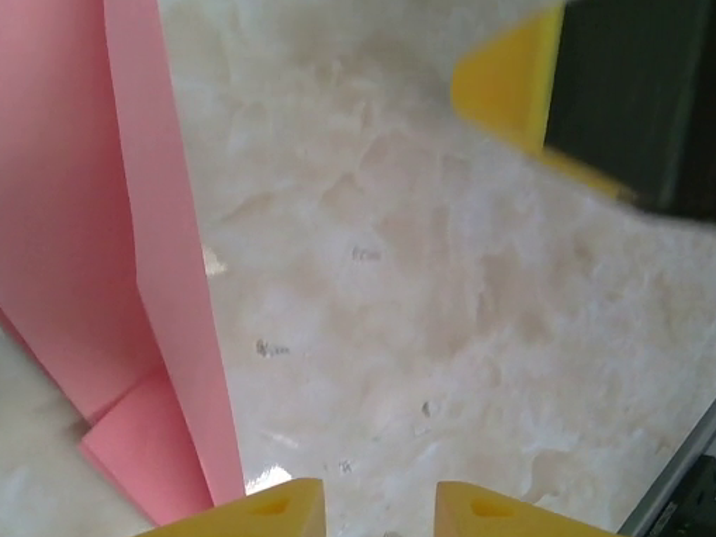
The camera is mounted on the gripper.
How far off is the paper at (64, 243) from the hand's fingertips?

4.3in

